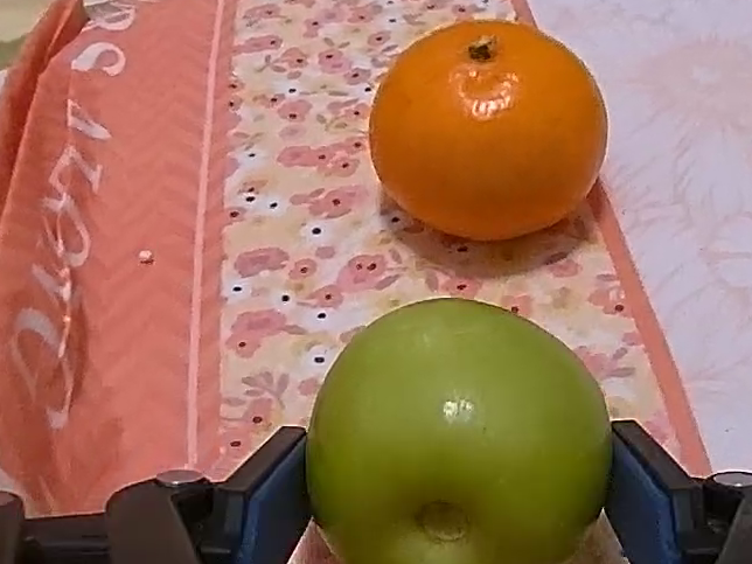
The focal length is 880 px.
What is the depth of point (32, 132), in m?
0.239
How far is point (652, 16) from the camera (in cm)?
30.5
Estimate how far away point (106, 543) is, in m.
0.096
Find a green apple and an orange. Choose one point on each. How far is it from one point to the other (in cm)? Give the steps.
Green apple: at (458, 439), depth ≈ 12.9 cm
Orange: at (484, 113), depth ≈ 20.6 cm
Gap in the image plane ≈ 6.1 cm
Depth gap = 20.6 − 12.9 = 7.7 cm
Total distance = √(gap in the image plane² + depth gap²) = √(6.1² + 7.7²) = 9.8 cm
